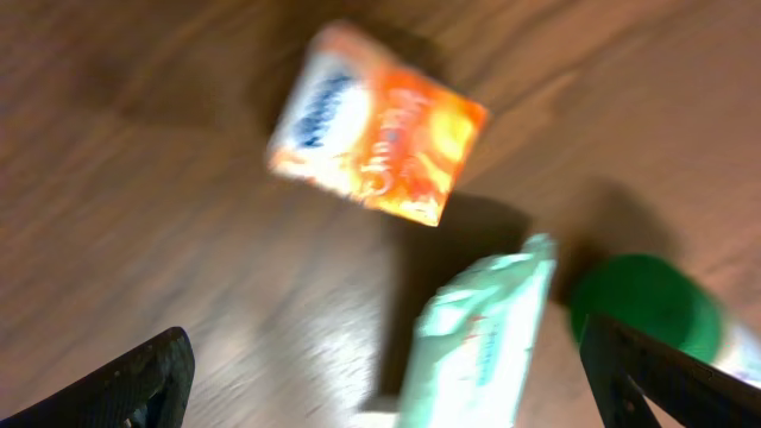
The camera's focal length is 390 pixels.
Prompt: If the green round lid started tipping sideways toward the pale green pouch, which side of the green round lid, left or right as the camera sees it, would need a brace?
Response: left

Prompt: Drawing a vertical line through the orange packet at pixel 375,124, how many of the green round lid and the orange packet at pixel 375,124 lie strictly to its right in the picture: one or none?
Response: one

